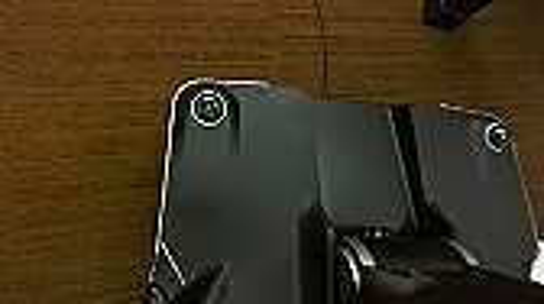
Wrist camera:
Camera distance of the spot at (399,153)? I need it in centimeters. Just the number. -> 55
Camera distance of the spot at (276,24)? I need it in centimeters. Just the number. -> 81
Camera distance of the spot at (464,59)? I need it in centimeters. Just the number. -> 87
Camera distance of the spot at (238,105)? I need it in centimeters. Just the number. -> 47
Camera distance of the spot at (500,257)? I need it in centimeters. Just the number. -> 52
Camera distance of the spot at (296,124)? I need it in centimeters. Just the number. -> 48
